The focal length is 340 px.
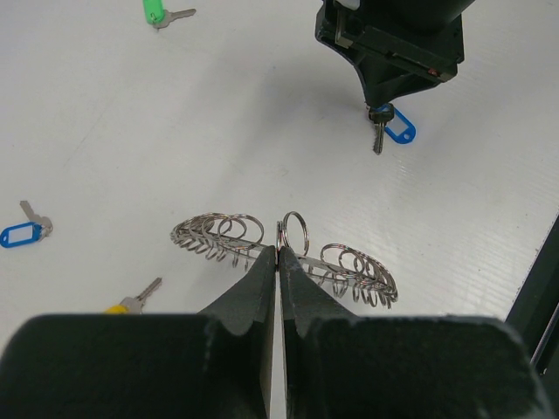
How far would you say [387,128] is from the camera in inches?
12.96

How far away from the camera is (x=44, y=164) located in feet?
1.229

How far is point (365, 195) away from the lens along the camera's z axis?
0.319 m

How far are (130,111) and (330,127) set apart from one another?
0.220m

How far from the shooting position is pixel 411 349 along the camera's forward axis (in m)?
0.032

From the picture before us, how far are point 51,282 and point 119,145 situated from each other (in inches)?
6.14

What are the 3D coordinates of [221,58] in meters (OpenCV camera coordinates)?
(-0.066, -0.172, 0.375)

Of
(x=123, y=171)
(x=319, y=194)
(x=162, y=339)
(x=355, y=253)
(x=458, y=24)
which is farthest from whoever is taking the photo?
(x=123, y=171)

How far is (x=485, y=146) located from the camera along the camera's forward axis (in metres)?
0.314

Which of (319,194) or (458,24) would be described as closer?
(458,24)

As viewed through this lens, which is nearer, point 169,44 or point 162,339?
point 162,339

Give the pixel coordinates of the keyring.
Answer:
(357, 270)

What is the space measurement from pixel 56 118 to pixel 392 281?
1.316 feet

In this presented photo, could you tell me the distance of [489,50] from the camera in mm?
334

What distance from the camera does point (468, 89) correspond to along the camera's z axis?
0.328 metres

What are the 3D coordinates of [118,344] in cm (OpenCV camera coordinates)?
(-1.6, 1.2, 3.3)

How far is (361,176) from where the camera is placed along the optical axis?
0.323 m

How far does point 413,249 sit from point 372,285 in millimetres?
48
